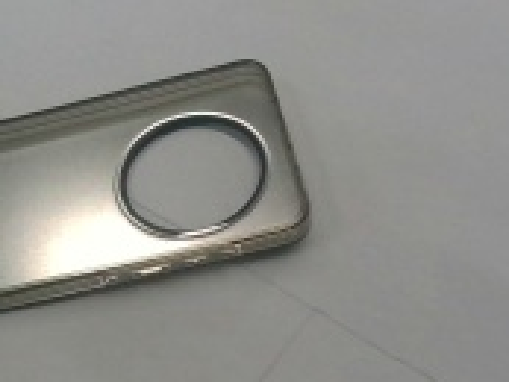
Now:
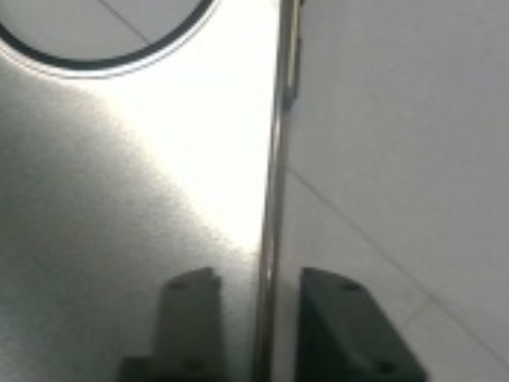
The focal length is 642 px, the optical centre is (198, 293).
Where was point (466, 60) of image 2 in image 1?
[313, 195]
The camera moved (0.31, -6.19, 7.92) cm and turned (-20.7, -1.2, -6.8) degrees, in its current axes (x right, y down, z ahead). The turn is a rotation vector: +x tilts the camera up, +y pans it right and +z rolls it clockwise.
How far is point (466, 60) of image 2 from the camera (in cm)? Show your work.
Same point in image 1: (313, 195)
Lens distortion: small
Without the rotation = (313, 195) rotated by (20.7, 1.2, 6.8) degrees = (370, -51)
Parallax in y = -51 - 60 = -111 px
Pixels from centre = -51 - 293 = -344 px
Depth = (focal length * move down - pixels from centre * move ahead) / parallax = (642 * (-6.19) - (-344) * 7.92) / (-111) = (-3973.98 - (-2724.48)) / (-111) = -1249.5 / (-111) = 11.3 cm
